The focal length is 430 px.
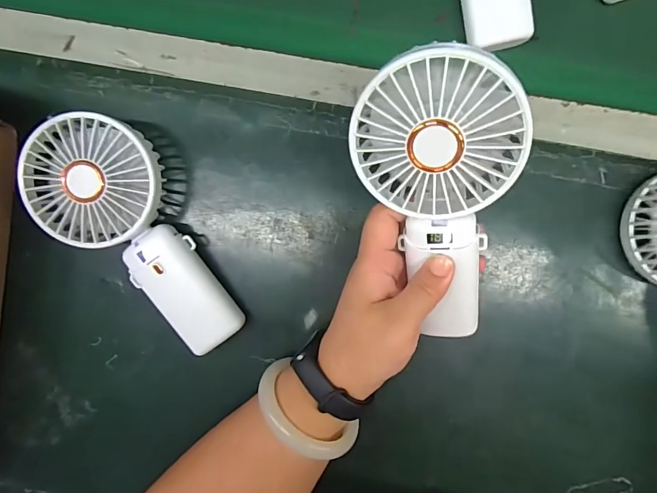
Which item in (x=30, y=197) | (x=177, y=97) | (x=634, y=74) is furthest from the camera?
(x=634, y=74)

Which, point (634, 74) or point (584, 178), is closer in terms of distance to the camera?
point (584, 178)

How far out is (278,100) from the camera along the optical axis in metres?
0.321

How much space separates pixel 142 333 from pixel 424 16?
324 mm

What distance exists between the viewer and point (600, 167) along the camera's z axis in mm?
319

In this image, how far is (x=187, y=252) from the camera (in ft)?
1.005

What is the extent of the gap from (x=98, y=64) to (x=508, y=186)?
29.9 cm

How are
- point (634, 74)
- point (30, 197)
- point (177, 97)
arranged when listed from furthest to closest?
point (634, 74)
point (177, 97)
point (30, 197)

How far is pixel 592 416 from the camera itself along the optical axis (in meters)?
0.331

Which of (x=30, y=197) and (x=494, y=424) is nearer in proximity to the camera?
(x=30, y=197)

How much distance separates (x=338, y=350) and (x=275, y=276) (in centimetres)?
9.0

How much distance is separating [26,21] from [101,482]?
366 mm

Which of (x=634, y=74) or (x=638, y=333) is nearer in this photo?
(x=638, y=333)

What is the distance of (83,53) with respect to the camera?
1.057 ft

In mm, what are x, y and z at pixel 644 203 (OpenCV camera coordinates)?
(224, -30, 309)

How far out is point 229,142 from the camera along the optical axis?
32.3cm

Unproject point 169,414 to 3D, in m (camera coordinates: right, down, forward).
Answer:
(-0.130, 0.137, 0.349)

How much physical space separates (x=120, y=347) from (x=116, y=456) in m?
0.092

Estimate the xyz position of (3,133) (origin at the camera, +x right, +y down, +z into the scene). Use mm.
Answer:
(-235, -81, 309)

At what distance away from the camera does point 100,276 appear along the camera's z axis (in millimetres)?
335

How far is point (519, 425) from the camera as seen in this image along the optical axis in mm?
336

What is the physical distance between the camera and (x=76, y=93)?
0.317 meters
